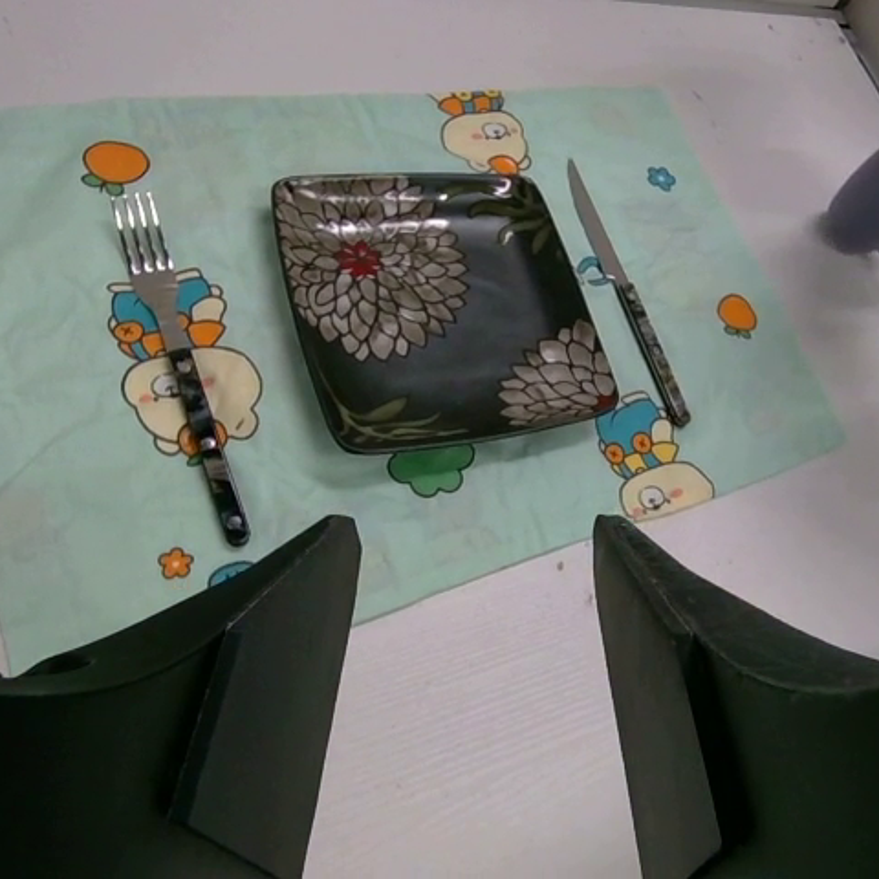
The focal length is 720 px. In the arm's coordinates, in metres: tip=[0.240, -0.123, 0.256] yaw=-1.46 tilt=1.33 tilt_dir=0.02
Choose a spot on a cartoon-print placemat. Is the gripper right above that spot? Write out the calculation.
Cartoon-print placemat: pixel (94, 511)
Spot straight below the gripper: (331, 673)
Gap right in the picture ≈ -0.125 m
Gap up in the picture ≈ 0.073 m
Picture right, in the arm's axes = (cos(yaw), sin(yaw)) = (cos(-1.46), sin(-1.46)) = (0.111, -0.994)
Picture up, in the arm's axes = (-sin(yaw), cos(yaw)) = (0.994, 0.111)
Move = gap right × picture right + gap up × picture up = -0.125 × (0.111, -0.994) + 0.073 × (0.994, 0.111) = (0.059, 0.132) m
New position = tip + move = (0.240, -0.123) + (0.059, 0.132) = (0.299, 0.009) m
Length of the move = √(0.059² + 0.132²) = 0.145 m
Lined up (within 0.02 m)? 0.145 ≥ 0.02, so no
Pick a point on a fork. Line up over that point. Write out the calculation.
Fork: pixel (141, 238)
Spot straight below the gripper: (331, 673)
Gap right in the picture ≈ -0.131 m
Gap up in the picture ≈ 0.239 m
Picture right, in the arm's axes = (cos(yaw), sin(yaw)) = (cos(-1.46), sin(-1.46)) = (0.111, -0.994)
Picture up, in the arm's axes = (-sin(yaw), cos(yaw)) = (0.994, 0.111)
Move = gap right × picture right + gap up × picture up = -0.131 × (0.111, -0.994) + 0.239 × (0.994, 0.111) = (0.223, 0.157) m
New position = tip + move = (0.240, -0.123) + (0.223, 0.157) = (0.463, 0.034) m
Length of the move = √(0.223² + 0.157²) = 0.273 m
Lined up to begin with (within 0.02 m)? 0.273 ≥ 0.02, so no
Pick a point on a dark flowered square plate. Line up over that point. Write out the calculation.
Dark flowered square plate: pixel (447, 330)
Spot straight below the gripper: (331, 673)
Gap right in the picture ≈ 0.055 m
Gap up in the picture ≈ 0.213 m
Picture right, in the arm's axes = (cos(yaw), sin(yaw)) = (cos(-1.46), sin(-1.46)) = (0.111, -0.994)
Picture up, in the arm's axes = (-sin(yaw), cos(yaw)) = (0.994, 0.111)
Move = gap right × picture right + gap up × picture up = 0.055 × (0.111, -0.994) + 0.213 × (0.994, 0.111) = (0.218, -0.031) m
New position = tip + move = (0.240, -0.123) + (0.218, -0.031) = (0.458, -0.154) m
Length of the move = √(0.218² + (-0.031)²) = 0.220 m
Lined up to begin with (within 0.02 m)? 0.220 ≥ 0.02, so no
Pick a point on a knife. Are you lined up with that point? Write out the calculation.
Knife: pixel (601, 246)
Spot straight below the gripper: (331, 673)
Gap right in the picture ≈ 0.174 m
Gap up in the picture ≈ 0.315 m
Picture right, in the arm's axes = (cos(yaw), sin(yaw)) = (cos(-1.46), sin(-1.46)) = (0.111, -0.994)
Picture up, in the arm's axes = (-sin(yaw), cos(yaw)) = (0.994, 0.111)
Move = gap right × picture right + gap up × picture up = 0.174 × (0.111, -0.994) + 0.315 × (0.994, 0.111) = (0.332, -0.138) m
New position = tip + move = (0.240, -0.123) + (0.332, -0.138) = (0.572, -0.261) m
Length of the move = √(0.332² + (-0.138)²) = 0.360 m
Lined up (within 0.02 m)? 0.360 ≥ 0.02, so no
